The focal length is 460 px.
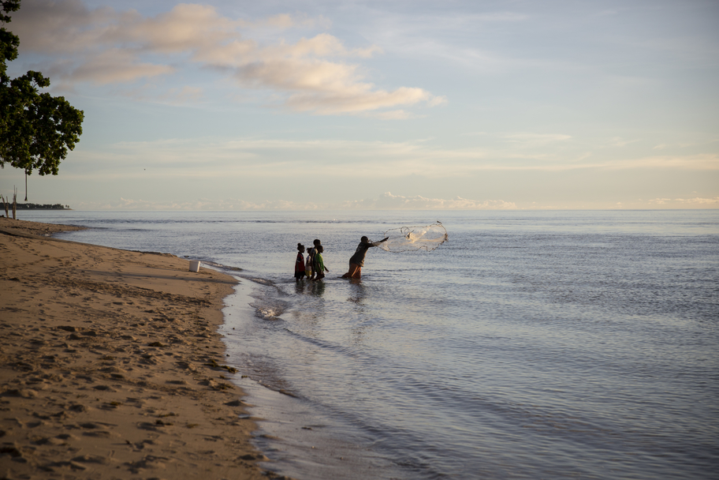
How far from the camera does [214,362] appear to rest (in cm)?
842

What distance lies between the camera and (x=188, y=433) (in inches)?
211

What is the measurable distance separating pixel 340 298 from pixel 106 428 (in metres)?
13.3

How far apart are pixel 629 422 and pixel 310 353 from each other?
20.2 ft

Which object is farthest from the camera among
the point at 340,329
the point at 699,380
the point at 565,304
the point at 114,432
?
the point at 565,304

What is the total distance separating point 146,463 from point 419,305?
1330 cm

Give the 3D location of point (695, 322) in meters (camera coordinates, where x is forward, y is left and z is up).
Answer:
(14.76, -10.81, -2.65)

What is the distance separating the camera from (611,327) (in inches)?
552

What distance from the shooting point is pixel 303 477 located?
16.0ft

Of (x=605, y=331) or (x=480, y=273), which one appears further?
(x=480, y=273)

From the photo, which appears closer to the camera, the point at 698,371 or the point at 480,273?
the point at 698,371

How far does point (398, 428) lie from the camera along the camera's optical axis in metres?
6.57

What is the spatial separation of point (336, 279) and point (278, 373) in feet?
50.1

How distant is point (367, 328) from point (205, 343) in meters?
4.88

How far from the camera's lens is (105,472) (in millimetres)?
4211

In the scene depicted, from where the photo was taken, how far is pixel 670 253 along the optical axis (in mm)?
40812

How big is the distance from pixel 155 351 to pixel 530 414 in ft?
21.6

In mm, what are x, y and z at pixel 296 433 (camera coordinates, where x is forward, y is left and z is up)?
(6035, 835, -2545)

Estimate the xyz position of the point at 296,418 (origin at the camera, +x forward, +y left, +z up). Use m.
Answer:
(6.60, 0.91, -2.56)

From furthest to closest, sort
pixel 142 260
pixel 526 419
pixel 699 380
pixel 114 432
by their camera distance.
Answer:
pixel 142 260
pixel 699 380
pixel 526 419
pixel 114 432

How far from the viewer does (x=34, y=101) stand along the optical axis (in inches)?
1114

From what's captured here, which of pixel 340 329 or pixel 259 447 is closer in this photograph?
pixel 259 447

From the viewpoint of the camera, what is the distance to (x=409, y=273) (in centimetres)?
2731
